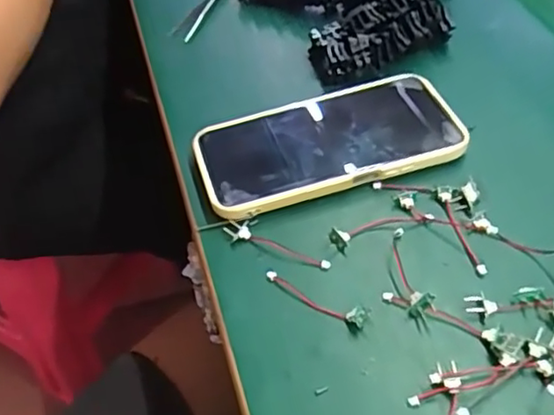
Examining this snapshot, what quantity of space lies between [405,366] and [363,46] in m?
0.24

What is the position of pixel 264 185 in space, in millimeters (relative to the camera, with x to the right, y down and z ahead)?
(-10, -14, 392)

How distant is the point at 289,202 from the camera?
387 millimetres

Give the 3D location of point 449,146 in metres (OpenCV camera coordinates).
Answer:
(0.107, -0.039, 0.405)

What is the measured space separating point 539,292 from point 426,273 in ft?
0.19

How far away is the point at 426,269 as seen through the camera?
1.196ft

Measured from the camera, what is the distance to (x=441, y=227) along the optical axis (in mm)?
377

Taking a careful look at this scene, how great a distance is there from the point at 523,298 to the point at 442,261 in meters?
0.05

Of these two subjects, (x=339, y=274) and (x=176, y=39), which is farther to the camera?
(x=176, y=39)

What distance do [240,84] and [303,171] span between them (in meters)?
0.21

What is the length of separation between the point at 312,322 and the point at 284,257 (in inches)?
1.80

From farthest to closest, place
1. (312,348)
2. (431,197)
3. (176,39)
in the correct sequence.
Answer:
(176,39)
(431,197)
(312,348)

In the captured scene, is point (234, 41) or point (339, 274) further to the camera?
point (234, 41)

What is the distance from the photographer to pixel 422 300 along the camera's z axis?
0.34 metres

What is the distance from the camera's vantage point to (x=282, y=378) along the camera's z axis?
32.5 centimetres

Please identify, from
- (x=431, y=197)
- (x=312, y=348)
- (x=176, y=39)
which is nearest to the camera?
(x=312, y=348)

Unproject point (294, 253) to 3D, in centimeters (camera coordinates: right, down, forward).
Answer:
(0.9, 2.8, 36.9)

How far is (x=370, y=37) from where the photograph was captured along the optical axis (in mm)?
455

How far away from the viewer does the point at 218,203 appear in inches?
14.99

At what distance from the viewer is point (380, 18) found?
488 mm

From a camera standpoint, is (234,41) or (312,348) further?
(234,41)

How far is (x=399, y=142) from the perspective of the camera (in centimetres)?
41.1

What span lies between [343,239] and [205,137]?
121mm
